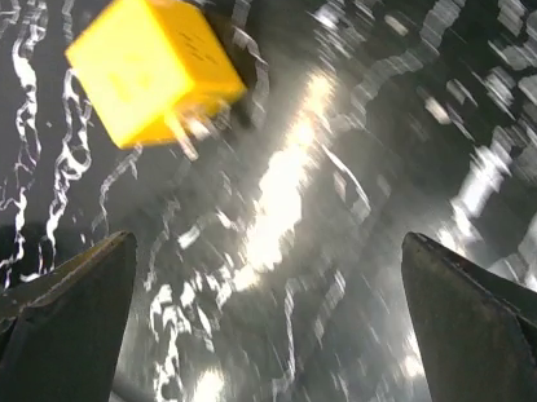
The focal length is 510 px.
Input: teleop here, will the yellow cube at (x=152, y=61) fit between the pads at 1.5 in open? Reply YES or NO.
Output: NO
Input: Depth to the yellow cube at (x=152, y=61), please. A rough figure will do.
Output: Roughly 25 cm
